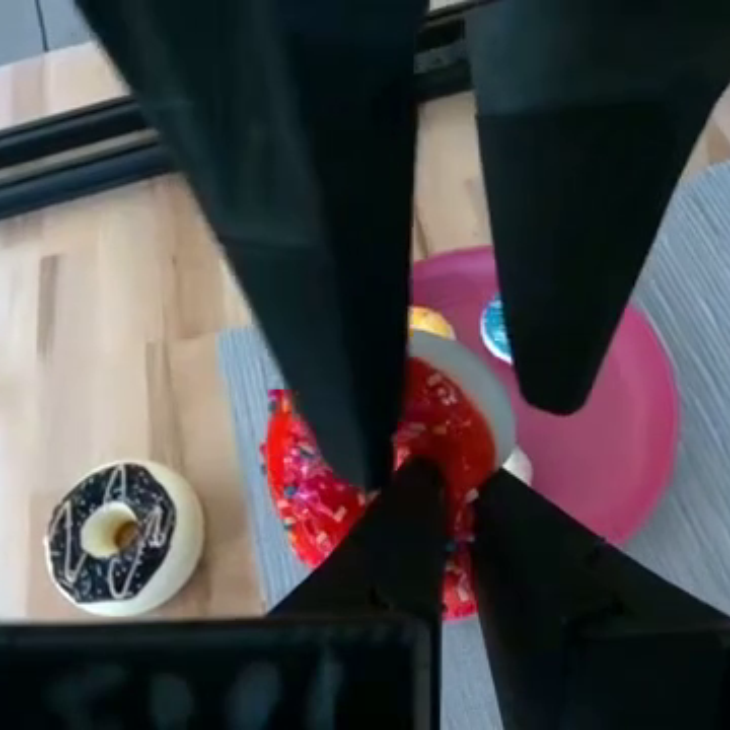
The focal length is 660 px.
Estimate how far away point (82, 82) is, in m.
0.553
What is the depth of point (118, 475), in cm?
35.6
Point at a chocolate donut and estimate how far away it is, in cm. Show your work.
Position in the image: (124, 530)
Opposite edges: (47, 538), (201, 538)
Apparent size = 201 - 47 = 154 px
Real size: about 8.1 cm
Depth = focal length * real size / apparent size = 660 * 8.1 / 154 = 34.7 cm
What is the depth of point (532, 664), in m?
0.071
